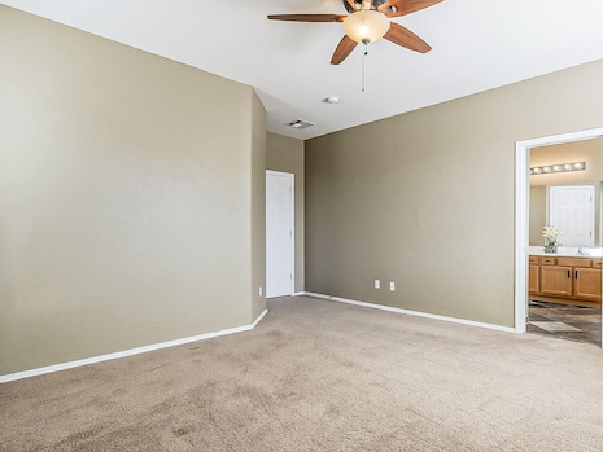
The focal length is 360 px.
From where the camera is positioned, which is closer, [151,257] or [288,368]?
[288,368]

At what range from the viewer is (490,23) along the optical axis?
9.46 ft

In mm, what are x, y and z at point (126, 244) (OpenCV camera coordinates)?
(-1604, 176, 3571)

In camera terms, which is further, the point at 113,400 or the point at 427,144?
the point at 427,144

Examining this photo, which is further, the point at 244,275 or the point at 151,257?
the point at 244,275

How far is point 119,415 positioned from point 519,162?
4.37 m

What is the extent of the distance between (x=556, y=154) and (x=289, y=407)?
247 inches

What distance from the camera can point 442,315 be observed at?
4.63 meters

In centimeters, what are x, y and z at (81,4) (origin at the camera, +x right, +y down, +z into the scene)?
(-165, -168, 301)

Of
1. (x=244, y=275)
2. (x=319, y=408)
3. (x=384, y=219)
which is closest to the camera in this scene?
(x=319, y=408)

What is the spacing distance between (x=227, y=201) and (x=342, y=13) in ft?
7.43

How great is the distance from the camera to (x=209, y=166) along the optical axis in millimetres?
4140

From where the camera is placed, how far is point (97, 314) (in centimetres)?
340

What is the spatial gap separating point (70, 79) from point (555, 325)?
18.8ft

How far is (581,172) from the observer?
5788 mm

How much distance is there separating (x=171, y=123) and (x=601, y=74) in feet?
14.1

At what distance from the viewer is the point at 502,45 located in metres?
3.20

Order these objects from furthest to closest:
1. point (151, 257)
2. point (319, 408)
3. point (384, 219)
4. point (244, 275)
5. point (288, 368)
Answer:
point (384, 219) → point (244, 275) → point (151, 257) → point (288, 368) → point (319, 408)

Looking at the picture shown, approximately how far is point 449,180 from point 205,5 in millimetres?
3328

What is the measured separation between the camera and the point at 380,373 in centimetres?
288

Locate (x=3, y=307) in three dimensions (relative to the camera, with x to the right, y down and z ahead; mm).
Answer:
(-2254, 631, 3011)

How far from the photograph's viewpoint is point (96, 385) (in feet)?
9.35

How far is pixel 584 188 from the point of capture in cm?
576
